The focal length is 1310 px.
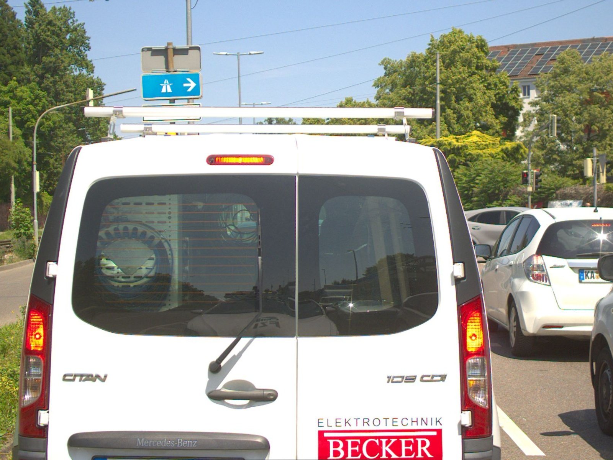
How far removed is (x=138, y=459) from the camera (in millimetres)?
4341

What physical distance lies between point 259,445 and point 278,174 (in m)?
0.91

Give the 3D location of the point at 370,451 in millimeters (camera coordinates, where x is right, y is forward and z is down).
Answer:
(214, 4393, 737)

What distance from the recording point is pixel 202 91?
2622 centimetres

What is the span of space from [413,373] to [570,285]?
8.63m

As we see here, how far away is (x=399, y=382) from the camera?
14.5 ft

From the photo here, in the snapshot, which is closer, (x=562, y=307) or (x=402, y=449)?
(x=402, y=449)

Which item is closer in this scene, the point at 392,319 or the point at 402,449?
the point at 402,449

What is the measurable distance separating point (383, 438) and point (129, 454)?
2.77 ft

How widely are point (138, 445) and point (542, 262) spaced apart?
8941 mm

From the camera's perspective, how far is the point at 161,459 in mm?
4385

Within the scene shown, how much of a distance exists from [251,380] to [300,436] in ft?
0.80

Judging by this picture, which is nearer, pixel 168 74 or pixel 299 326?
pixel 299 326

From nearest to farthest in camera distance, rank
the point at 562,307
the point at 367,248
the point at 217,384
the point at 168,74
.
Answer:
1. the point at 217,384
2. the point at 367,248
3. the point at 562,307
4. the point at 168,74

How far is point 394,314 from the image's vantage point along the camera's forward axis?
4744mm

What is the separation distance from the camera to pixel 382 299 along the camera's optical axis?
4749 millimetres

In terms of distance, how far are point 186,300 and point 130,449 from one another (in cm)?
53

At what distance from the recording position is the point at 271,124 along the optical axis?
4.63m

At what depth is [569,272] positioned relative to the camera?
503 inches

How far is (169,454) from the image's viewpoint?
14.3 ft

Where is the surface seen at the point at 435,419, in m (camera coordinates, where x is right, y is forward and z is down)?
(0.43, 4.41, 0.63)

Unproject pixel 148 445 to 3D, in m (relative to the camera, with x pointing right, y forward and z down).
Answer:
(-0.53, 4.42, 0.72)

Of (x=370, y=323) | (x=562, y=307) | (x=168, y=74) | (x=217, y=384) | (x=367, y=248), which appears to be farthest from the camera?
(x=168, y=74)
